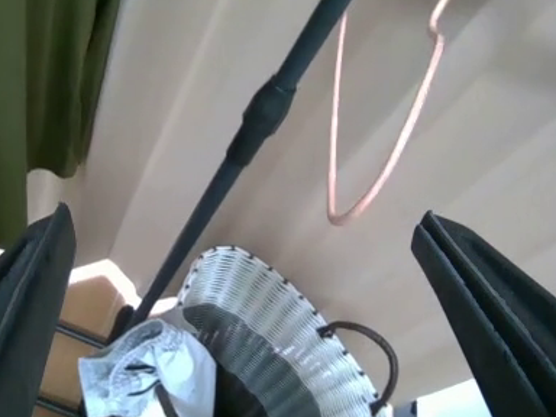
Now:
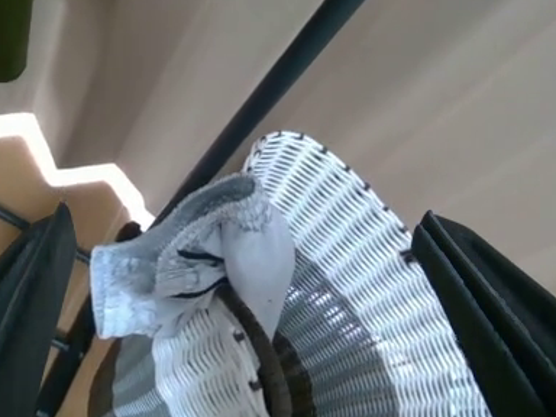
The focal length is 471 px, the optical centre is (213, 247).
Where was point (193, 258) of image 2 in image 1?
[136, 369]
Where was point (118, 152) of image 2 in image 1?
[110, 251]
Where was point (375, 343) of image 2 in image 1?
[313, 398]
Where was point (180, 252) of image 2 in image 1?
[126, 368]
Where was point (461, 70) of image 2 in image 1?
[357, 178]
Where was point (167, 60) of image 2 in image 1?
[135, 188]
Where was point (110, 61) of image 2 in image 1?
[93, 191]
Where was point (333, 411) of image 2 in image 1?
out of view
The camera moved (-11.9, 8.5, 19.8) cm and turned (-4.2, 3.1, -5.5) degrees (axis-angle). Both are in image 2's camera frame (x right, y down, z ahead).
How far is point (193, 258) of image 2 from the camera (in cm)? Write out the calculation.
Match in image 1: (136, 369)
Lens distortion: small
With the camera's turn undone = (136, 369) rotated by (4.2, -3.1, 5.5) degrees = (101, 325)
Shift in x = 101 - 193 = -92 px
Pixels from centre = 101 - 213 = -112 px
Depth = (focal length * move right - pixels from centre * move ahead) / shift = (471 * (-11.9) - (-112) * 19.8) / (-92) = (-5604.9 - (-2217.6)) / (-92) = -3387.3 / (-92) = 36.8 cm
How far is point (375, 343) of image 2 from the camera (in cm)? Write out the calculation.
Match in image 1: (313, 398)
Lens distortion: small
With the camera's turn undone = (313, 398) rotated by (4.2, -3.1, 5.5) degrees = (272, 367)
Shift in x = 272 - 375 = -103 px
Pixels from centre = 272 - 213 = 59 px
Depth = (focal length * move right - pixels from centre * move ahead) / shift = (471 * (-11.9) - 59 * 19.8) / (-103) = (-5604.9 - 1168.2) / (-103) = -6773.1 / (-103) = 65.8 cm
